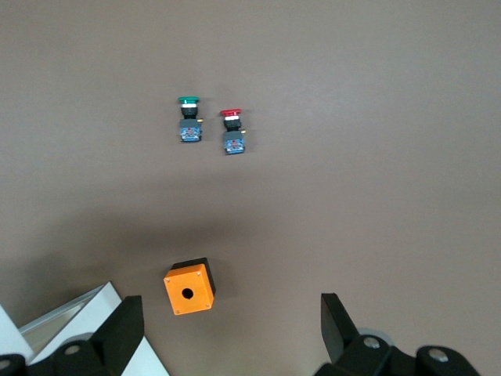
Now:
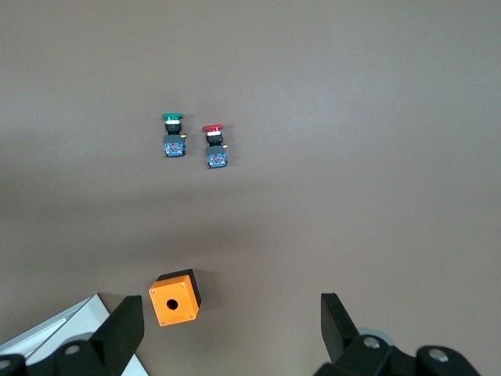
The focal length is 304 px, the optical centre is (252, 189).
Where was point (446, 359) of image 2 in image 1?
on the gripper
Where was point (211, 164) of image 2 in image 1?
[229, 150]
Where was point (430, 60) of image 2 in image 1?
[462, 42]
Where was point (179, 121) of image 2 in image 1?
[196, 105]
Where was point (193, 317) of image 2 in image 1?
[209, 307]
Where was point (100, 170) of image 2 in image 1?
[114, 155]
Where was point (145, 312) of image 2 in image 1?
[159, 300]
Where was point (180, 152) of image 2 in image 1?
[196, 137]
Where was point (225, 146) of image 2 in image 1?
[243, 132]
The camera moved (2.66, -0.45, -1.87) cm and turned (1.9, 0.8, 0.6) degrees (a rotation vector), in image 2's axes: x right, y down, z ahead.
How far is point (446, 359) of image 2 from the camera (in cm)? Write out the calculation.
Same point in image 1: it moves with the camera, so can't triangulate
Depth by eye ≈ 9.2 cm
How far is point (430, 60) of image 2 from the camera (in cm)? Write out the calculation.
Same point in image 1: (462, 42)
Lens distortion: small
Without the rotation = (462, 42) rotated by (-1.9, -0.8, -0.6) degrees = (451, 53)
Parallax in x = 451 - 430 = 21 px
Pixels from centre = 451 - 252 = 199 px
Depth = (focal length · move right - pixels from centre · move ahead) / parallax = (304 · 2.66 - 199 · (-1.87)) / 21 = (808.64 - (-372.13)) / 21 = 1180.77 / 21 = 56.2 cm
